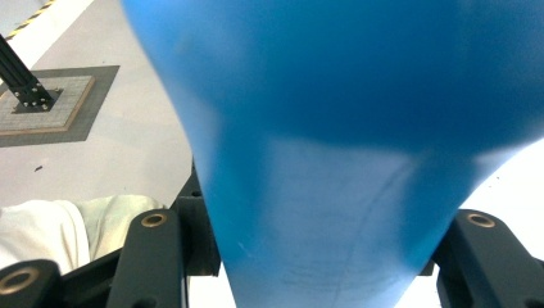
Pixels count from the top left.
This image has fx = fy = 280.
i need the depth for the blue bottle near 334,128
1.6in

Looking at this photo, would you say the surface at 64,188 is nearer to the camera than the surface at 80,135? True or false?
true

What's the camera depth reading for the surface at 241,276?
3.1in

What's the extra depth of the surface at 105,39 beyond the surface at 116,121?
21.5in

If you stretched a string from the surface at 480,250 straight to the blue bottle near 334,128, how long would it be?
2.0in

